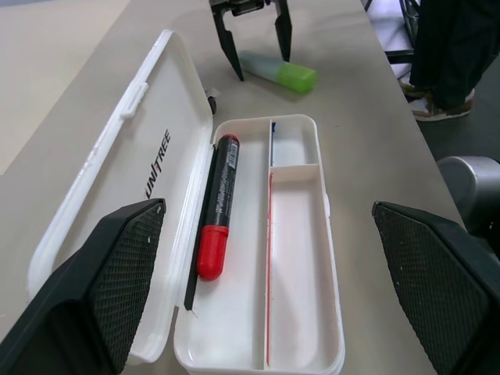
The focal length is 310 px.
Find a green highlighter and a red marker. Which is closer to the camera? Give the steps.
Green highlighter: pixel (299, 78), depth ≈ 29.1 cm
Red marker: pixel (216, 228), depth ≈ 19.1 cm
Depths: 19.1 < 29.1
Closer: red marker
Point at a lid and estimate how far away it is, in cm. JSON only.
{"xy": [151, 151], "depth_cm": 17.4}
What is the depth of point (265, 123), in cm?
26.1
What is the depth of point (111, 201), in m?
0.136
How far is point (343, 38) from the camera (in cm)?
35.9
